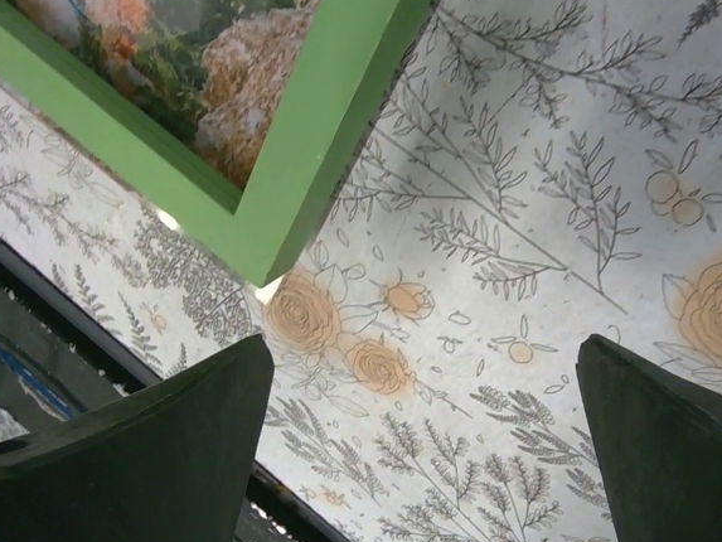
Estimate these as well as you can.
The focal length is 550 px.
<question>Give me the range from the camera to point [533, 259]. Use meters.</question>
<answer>roughly 0.179 meters</answer>
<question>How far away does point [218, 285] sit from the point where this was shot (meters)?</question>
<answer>roughly 0.259 meters</answer>
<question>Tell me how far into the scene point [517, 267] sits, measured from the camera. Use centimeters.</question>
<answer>roughly 18.3 centimeters</answer>
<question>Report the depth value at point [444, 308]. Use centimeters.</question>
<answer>roughly 20.5 centimeters</answer>
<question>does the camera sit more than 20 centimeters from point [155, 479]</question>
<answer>no</answer>
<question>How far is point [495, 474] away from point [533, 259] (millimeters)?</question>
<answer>roughly 104 millimeters</answer>
